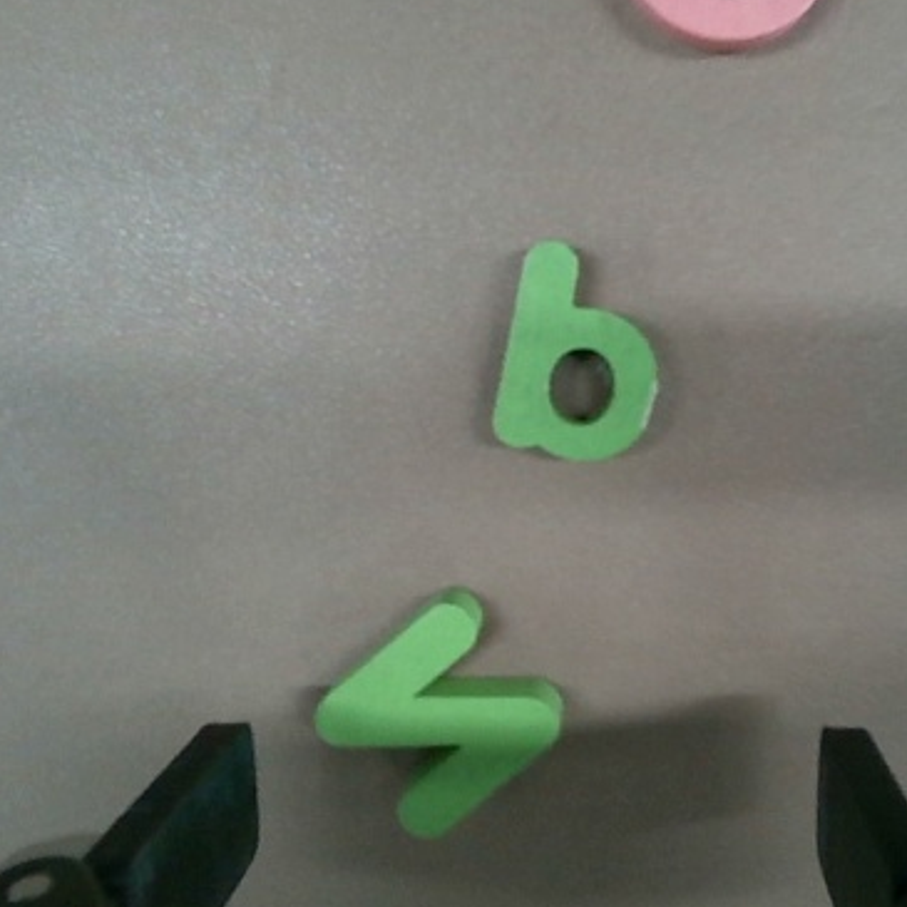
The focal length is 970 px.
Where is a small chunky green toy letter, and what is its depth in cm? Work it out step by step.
Pixel: (552, 331)
Edge pixels: (511, 340), (655, 368)
Size in the image = √((655 − 511)² + (368 − 340)²) = 147 px
Actual size ≈ 2.3 cm
Depth = focal length × actual size / size in the image = 970 × 2.3 / 147 = 15.2 cm
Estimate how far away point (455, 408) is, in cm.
16.0
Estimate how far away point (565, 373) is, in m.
0.158
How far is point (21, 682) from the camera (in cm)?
16.5
